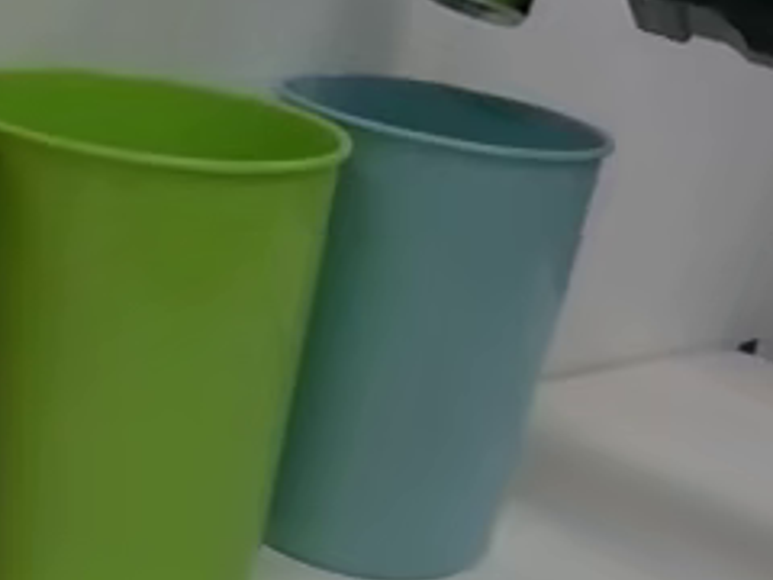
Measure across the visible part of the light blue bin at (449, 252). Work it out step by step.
Real span ≈ 25.2 cm
Edge pixels: (432, 576), (447, 83)
Apparent span = √((447 − 432)² + (576 − 83)²) = 493 px
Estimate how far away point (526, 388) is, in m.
0.59
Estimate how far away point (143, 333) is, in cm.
45.1
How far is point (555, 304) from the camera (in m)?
0.57
